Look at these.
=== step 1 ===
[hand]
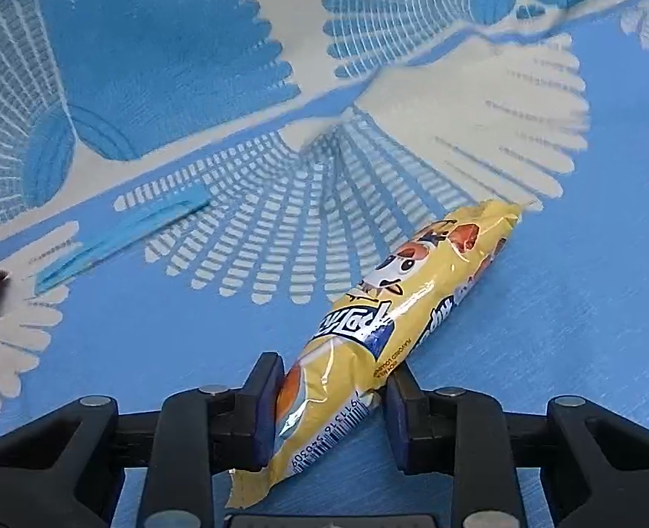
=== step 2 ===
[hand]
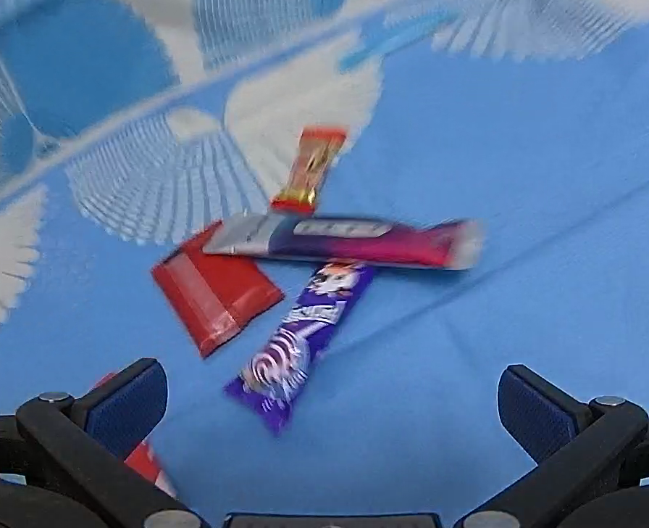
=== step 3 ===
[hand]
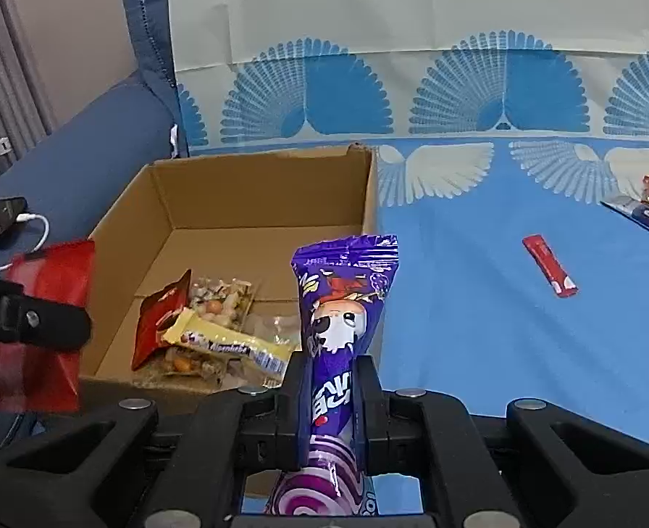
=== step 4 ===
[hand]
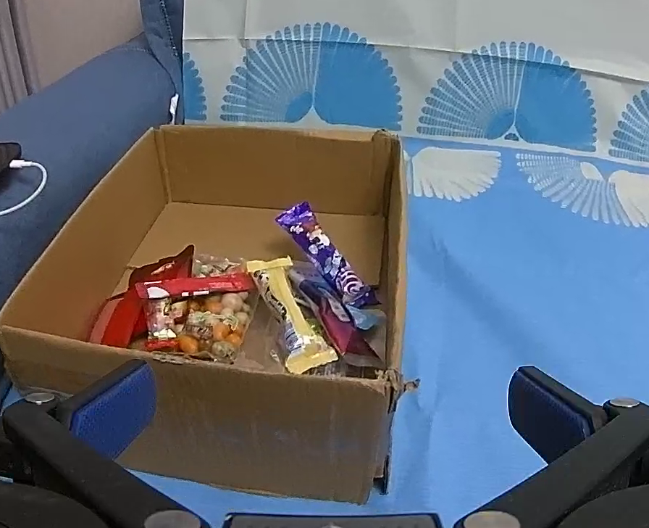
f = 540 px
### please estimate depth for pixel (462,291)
about 55.3 cm

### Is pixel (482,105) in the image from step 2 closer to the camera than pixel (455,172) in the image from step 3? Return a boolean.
true

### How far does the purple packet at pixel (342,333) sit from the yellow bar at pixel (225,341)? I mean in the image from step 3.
about 32.4 cm

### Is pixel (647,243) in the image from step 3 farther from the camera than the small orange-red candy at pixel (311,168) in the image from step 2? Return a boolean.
true

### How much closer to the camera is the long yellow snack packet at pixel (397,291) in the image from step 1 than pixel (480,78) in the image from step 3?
60.2 cm

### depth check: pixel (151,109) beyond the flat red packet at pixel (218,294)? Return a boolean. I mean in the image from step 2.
true

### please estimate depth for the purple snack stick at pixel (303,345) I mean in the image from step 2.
about 25.5 cm

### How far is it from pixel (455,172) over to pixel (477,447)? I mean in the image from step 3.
about 70.2 cm

